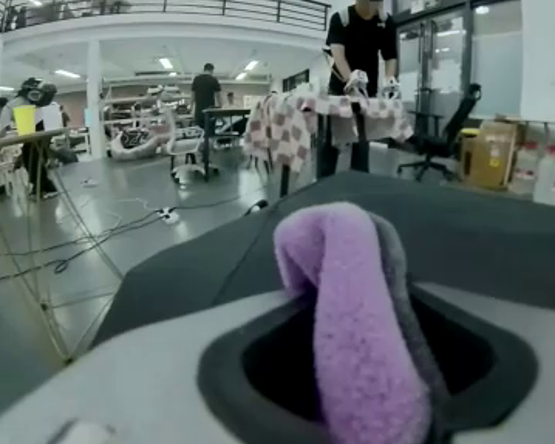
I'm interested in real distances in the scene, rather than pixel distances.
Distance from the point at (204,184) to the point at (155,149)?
2.65 m
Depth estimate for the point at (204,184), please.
2.39 m
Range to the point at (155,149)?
4.30 m
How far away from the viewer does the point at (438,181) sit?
2.00 m
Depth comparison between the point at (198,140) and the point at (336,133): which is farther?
the point at (198,140)
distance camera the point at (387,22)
1.14 m
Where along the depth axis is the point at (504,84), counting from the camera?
1.70 m
